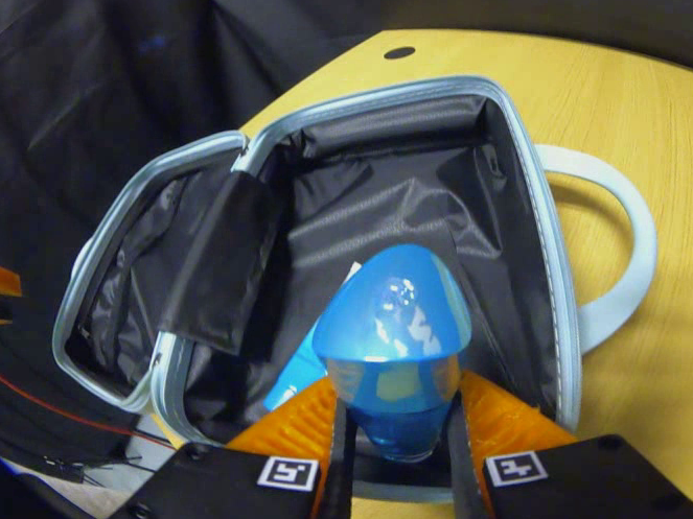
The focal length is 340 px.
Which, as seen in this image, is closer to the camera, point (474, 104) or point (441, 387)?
point (441, 387)

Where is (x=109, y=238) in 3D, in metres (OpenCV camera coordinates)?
(-0.295, -0.021, 0.339)

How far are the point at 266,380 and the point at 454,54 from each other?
1.799 ft

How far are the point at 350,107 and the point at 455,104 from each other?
0.10 meters

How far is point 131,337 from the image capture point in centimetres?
26.4

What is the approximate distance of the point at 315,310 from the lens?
0.25m

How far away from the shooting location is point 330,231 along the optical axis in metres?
0.28

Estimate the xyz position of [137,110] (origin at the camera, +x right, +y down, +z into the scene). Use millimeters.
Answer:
(-584, -426, 692)

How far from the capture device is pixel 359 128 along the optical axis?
0.29 metres

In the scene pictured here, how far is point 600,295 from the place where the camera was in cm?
18.4

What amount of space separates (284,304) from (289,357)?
0.05 meters

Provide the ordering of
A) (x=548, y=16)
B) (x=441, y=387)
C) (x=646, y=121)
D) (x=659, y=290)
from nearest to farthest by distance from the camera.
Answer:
(x=441, y=387), (x=659, y=290), (x=646, y=121), (x=548, y=16)

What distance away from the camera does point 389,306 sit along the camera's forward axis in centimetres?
8.3

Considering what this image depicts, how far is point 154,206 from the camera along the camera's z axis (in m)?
0.38

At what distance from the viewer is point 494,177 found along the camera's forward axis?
22.9 centimetres

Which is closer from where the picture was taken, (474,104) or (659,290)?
(659,290)

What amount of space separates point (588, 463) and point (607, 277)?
0.618ft

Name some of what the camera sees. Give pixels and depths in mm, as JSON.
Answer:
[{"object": "open suitcase", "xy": [397, 191], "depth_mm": 272}, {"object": "blue bottle", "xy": [392, 337], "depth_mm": 78}]
